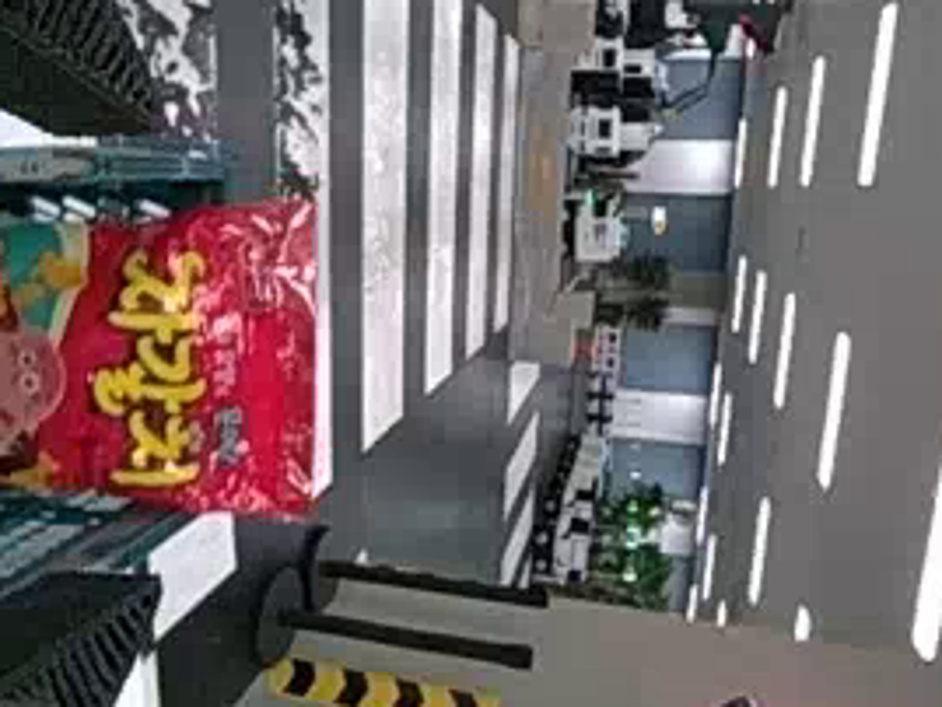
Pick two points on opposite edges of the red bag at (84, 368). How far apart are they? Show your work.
Physical size ≈ 14.0 cm
Edge pixels: (84, 225), (84, 488)
Size in pixels = 488 − 225 = 263 px
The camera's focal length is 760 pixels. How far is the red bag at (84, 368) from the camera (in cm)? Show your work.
Distance = focal length × physical size ÷ size in pixels = 760 × 14.0 ÷ 263 = 40.5 cm
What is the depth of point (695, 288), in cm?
1417.1
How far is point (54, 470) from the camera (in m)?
0.385
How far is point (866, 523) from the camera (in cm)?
493.2
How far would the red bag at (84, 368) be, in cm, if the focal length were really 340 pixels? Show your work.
Distance = focal length × physical size ÷ size in pixels = 340 × 14.0 ÷ 263 = 18.1 cm
